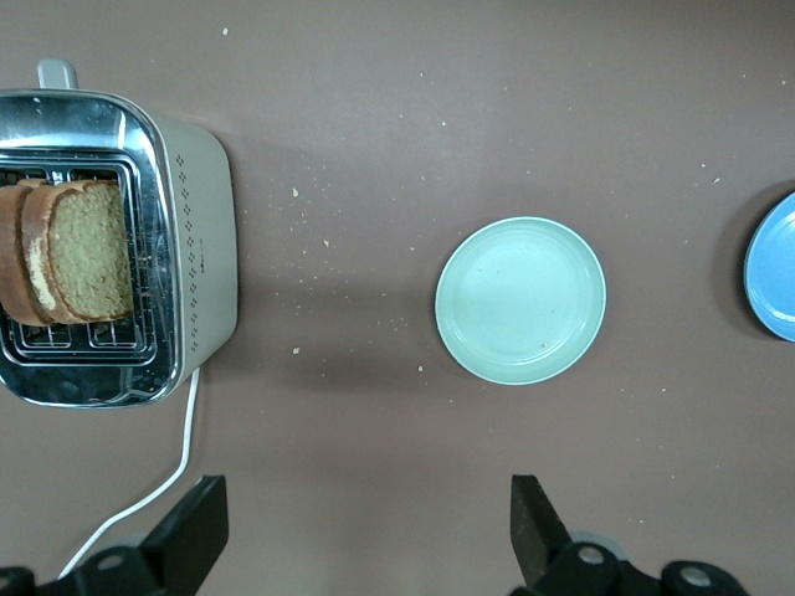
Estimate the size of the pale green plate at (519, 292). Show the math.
Real size: about 19.8 cm
Edges: (436, 301), (605, 301)
Size in pixels = 605 - 436 = 169 px
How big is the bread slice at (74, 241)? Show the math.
Real size: about 10.1 cm
Edges: (68, 182), (83, 321)
Size in pixels = sqrt((83 - 68)^2 + (321 - 182)^2) = 140 px
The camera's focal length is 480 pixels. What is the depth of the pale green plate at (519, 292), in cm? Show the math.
Depth = focal length * real size / size in pixels = 480 * 19.8 / 169 = 56.2 cm
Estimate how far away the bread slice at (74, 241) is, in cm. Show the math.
Depth = focal length * real size / size in pixels = 480 * 10.1 / 140 = 34.6 cm
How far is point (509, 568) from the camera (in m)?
0.658
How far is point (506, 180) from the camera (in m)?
0.545
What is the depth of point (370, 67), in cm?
51.5
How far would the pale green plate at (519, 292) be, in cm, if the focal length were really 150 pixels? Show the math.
Depth = focal length * real size / size in pixels = 150 * 19.8 / 169 = 17.6 cm
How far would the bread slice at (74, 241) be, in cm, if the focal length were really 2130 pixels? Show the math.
Depth = focal length * real size / size in pixels = 2130 * 10.1 / 140 = 153.7 cm
